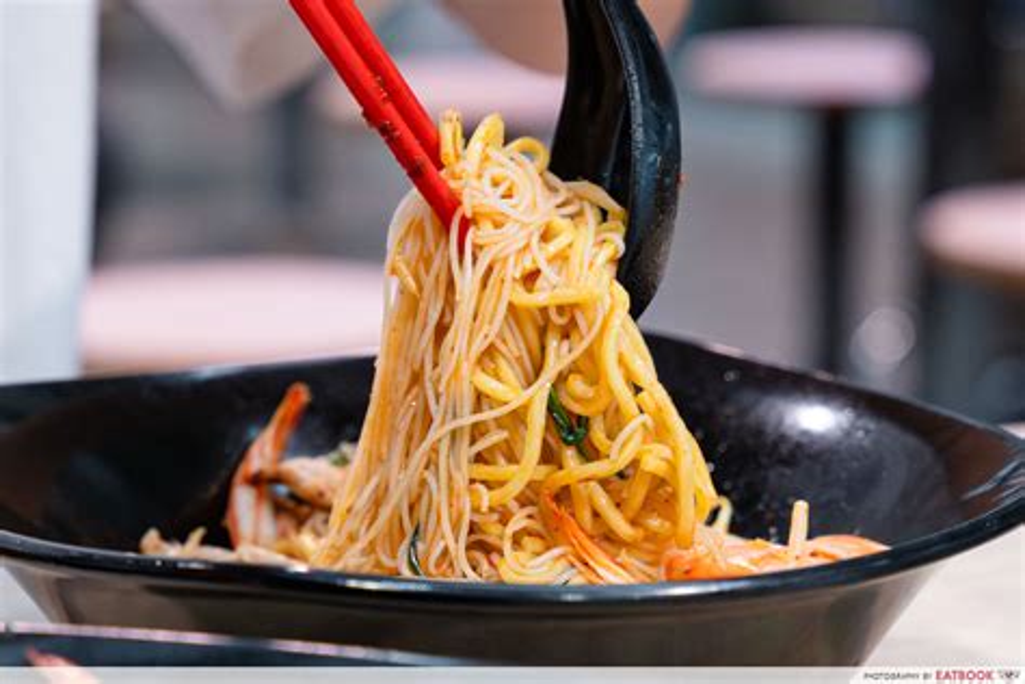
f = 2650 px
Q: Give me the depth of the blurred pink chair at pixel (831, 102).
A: Roughly 325 centimeters
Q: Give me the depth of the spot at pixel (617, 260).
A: Roughly 137 centimeters
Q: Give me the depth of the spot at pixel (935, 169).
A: Roughly 345 centimeters
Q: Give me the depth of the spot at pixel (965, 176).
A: Roughly 346 centimeters
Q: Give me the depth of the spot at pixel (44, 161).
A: Roughly 184 centimeters
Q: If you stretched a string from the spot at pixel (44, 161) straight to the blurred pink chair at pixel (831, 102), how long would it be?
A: Roughly 159 centimeters
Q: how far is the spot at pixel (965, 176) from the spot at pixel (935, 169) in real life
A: Roughly 4 centimeters
